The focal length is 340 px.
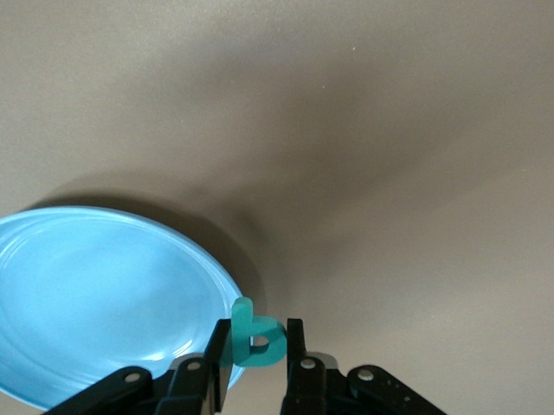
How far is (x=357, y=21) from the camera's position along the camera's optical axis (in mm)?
168

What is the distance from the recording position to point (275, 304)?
25.2 centimetres

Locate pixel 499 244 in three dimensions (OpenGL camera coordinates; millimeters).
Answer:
(157, -24, -238)

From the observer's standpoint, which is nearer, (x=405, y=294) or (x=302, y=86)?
(x=302, y=86)

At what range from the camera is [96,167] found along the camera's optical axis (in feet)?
0.64

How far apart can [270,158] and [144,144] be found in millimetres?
73

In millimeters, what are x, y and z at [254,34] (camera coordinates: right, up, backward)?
(-13, 90, -168)

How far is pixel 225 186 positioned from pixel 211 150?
2.3 cm

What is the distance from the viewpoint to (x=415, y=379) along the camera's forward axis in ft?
0.99

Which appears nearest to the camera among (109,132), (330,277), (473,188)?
(109,132)

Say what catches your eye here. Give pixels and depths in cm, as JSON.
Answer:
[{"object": "blue plate", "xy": [95, 302], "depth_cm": 23.6}]

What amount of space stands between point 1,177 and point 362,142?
0.21 meters

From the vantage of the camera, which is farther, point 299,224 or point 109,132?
point 299,224

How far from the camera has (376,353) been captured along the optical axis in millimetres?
283

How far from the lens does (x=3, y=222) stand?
18.1 cm

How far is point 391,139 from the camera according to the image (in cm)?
19.8

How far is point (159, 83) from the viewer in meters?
0.18

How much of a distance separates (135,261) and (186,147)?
86mm
